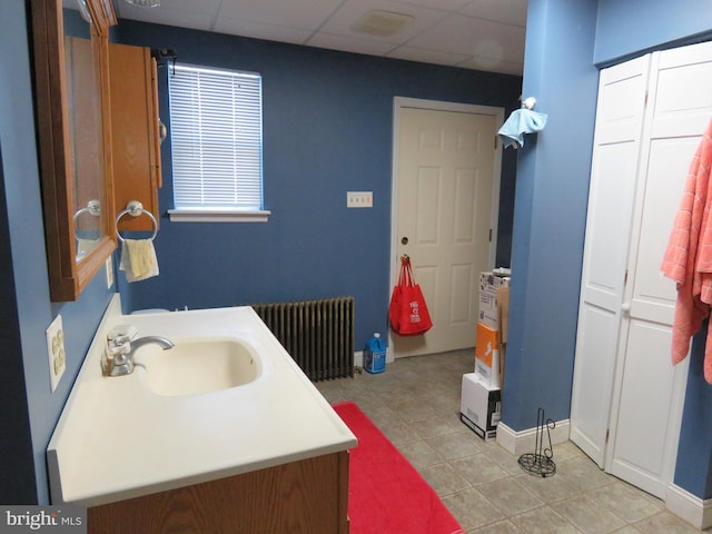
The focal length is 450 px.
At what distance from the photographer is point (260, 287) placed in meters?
3.27

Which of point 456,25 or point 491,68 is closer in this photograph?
point 456,25

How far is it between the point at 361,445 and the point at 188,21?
2697 mm

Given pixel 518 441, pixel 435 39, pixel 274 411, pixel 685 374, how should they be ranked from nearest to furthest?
pixel 274 411
pixel 685 374
pixel 518 441
pixel 435 39

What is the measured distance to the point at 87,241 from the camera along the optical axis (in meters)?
1.09

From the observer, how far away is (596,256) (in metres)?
2.29

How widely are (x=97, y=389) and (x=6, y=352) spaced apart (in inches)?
22.3

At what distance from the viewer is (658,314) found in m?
1.99

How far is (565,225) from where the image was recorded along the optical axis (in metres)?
2.31

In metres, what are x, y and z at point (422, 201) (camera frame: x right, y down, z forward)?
(0.55, -0.54, 3.73)

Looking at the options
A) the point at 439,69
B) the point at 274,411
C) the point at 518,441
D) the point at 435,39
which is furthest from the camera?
the point at 439,69

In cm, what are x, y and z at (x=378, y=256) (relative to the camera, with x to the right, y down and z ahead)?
(18, -9, 362)

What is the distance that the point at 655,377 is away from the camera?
202cm

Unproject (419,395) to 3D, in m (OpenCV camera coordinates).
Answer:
(0.45, 0.91, 3.19)

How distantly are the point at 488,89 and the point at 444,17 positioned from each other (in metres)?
1.35

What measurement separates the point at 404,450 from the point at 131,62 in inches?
87.7

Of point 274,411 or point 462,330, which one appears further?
point 462,330

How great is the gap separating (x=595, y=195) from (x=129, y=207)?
7.06ft

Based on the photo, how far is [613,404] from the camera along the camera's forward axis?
87.0 inches

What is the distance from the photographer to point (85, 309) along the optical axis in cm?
121

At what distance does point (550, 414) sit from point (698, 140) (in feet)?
4.96

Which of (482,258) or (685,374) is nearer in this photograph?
(685,374)

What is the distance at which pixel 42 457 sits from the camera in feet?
2.48
